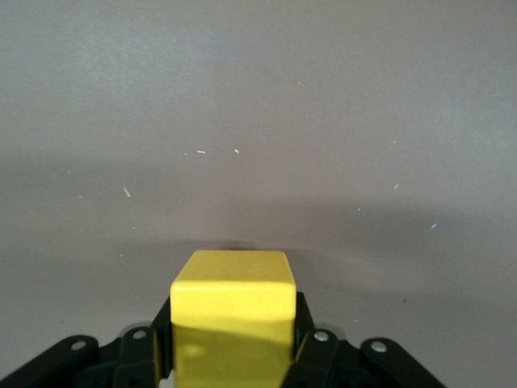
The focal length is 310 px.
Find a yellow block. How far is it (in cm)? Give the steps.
Position in the image: (234, 297)
Edge pixels: (171, 319), (293, 319)
Size in the image = 293 - 171 = 122 px
Real size ~ 4.8 cm
Depth = focal length * real size / size in the image = 310 * 4.8 / 122 = 12.2 cm
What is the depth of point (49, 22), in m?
0.18
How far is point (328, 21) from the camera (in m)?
0.17
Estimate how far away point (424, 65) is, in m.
0.18
